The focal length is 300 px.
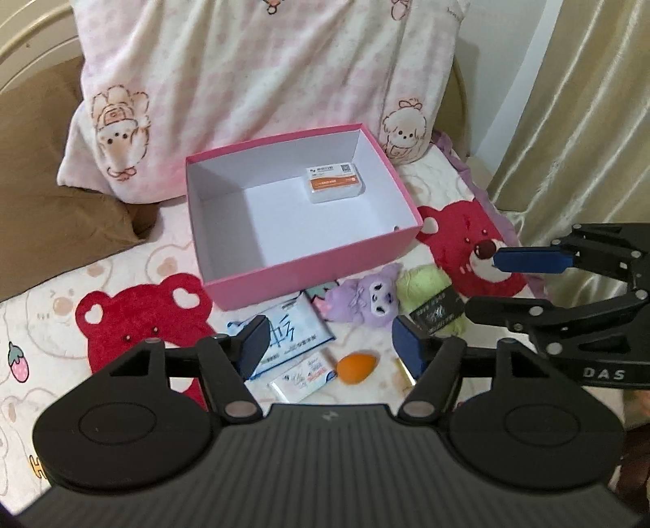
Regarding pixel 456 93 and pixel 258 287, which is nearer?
pixel 258 287

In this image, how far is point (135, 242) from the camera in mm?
407

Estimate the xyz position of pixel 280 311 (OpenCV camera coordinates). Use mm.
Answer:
(-65, 82, 405)

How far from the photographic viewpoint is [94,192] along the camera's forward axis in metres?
0.352

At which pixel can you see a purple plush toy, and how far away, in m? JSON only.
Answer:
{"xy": [362, 301], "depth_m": 0.400}

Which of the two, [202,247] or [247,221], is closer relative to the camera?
[202,247]

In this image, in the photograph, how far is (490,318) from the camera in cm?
14.8

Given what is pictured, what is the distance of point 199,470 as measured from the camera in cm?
4.0

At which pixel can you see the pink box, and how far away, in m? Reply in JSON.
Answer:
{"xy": [309, 268], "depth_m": 0.364}

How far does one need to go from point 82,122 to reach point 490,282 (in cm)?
68.4

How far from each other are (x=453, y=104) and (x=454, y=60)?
0.144 m

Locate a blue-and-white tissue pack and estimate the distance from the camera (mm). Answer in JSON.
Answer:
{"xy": [291, 331], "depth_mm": 395}

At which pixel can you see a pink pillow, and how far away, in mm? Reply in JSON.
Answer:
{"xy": [252, 69], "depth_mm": 358}

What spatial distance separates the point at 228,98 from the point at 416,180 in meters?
0.364

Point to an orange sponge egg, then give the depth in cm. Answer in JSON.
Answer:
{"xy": [358, 368], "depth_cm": 35.9}

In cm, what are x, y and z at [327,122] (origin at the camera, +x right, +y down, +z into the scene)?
(-0.2, -20.8, 46.0)

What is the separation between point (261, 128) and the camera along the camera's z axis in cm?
42.8

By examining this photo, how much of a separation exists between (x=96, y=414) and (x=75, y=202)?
1.506 ft

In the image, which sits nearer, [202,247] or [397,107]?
[202,247]

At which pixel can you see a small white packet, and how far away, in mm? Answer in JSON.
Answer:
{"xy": [305, 376], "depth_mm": 360}

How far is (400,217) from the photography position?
42.7 centimetres

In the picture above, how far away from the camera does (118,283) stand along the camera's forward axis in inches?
15.34

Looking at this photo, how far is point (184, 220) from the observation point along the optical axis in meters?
0.459
